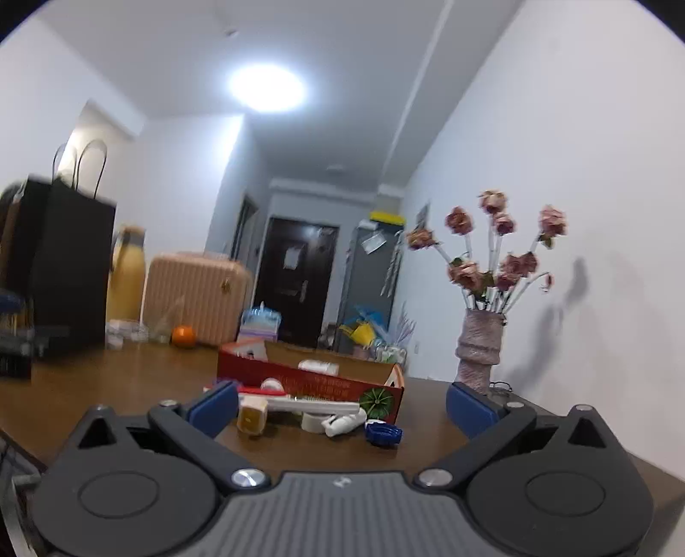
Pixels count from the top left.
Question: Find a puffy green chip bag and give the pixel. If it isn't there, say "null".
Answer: null

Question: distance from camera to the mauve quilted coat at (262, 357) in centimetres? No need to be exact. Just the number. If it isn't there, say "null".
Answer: null

